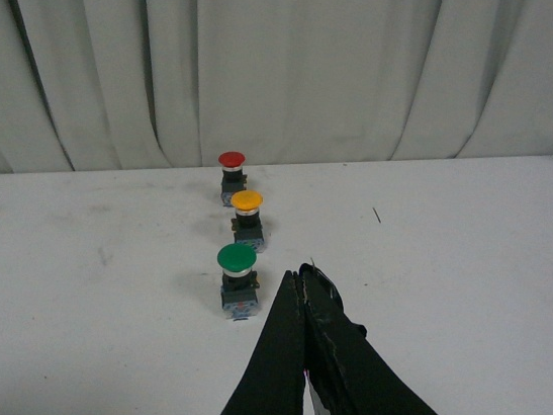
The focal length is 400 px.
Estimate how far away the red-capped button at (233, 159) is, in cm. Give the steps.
Physical size ~ 3.7 cm
Endpoints: (218, 159), (245, 159)
Size in the image = 245 - 218 = 27 px
Distance = focal length * physical size / size in the image = 400 * 3.7 / 27 = 54.8 cm
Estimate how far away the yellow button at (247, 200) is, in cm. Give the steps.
Physical size ~ 3.8 cm
Endpoints: (231, 200), (262, 200)
Size in the image = 262 - 231 = 31 px
Distance = focal length * physical size / size in the image = 400 * 3.8 / 31 = 49.0 cm
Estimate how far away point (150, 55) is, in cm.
59.2
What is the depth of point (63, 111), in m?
0.633
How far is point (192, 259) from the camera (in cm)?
50.6
